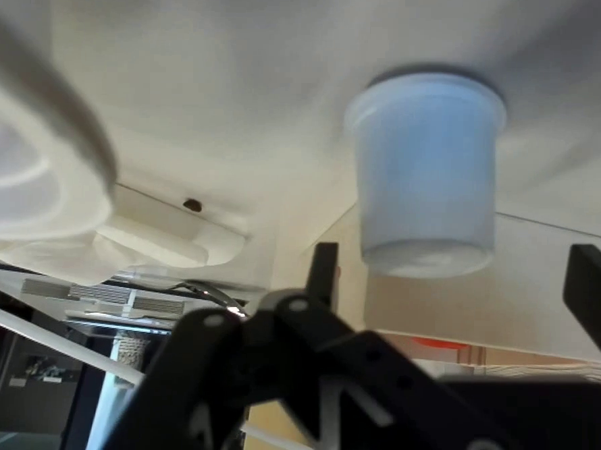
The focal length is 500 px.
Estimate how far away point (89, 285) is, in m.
0.337
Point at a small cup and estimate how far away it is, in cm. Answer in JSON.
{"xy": [425, 173], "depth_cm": 13.6}
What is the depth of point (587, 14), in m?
0.114
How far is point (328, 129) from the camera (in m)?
0.175
